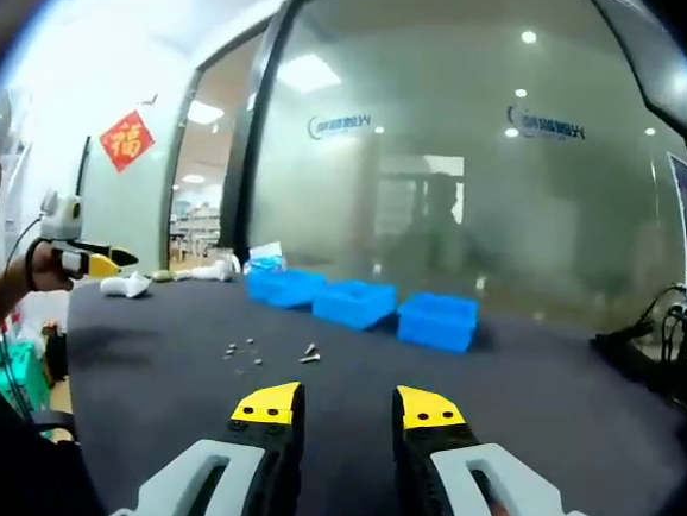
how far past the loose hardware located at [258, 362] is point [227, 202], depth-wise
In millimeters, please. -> 698 millimeters
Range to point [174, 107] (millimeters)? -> 1305 millimeters
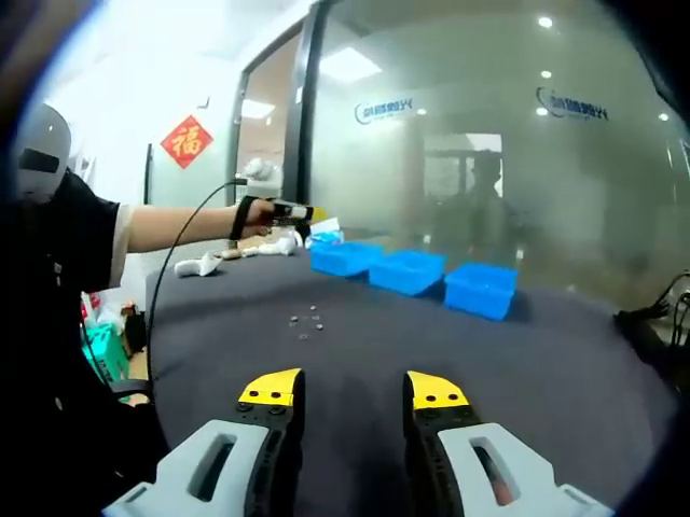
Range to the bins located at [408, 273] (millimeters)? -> 411 millimeters
